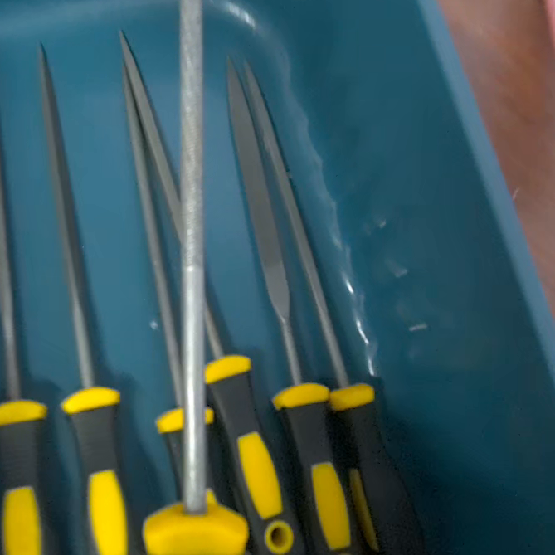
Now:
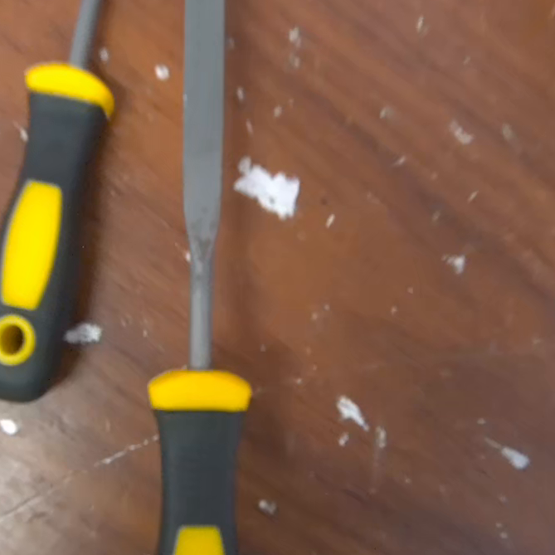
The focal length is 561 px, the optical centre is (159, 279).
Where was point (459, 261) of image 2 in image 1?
out of view
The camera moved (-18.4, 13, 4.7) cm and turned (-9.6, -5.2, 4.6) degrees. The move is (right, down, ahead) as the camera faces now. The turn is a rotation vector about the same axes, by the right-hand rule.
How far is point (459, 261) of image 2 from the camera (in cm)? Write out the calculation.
Match in image 1: out of view, so can't triangulate
Depth by eye ≈ 12.5 cm
